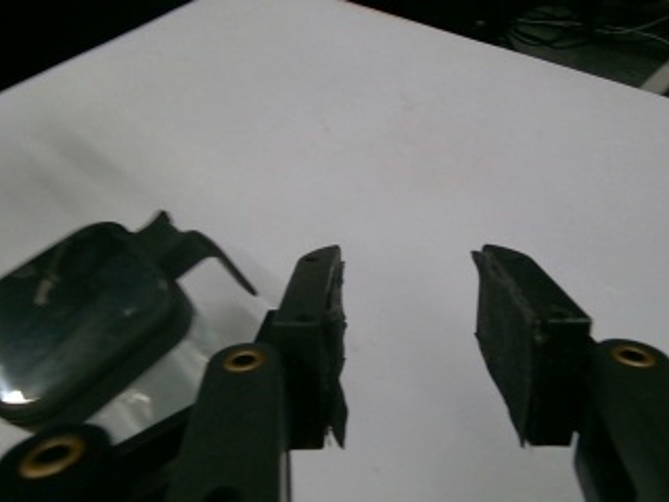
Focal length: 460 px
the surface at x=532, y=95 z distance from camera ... 0.376 metres
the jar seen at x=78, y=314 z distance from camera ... 0.182 metres
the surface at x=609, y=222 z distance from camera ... 0.283 metres
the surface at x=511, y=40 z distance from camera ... 1.786 metres
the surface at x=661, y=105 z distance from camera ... 0.347 metres
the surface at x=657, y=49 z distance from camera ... 1.637 metres
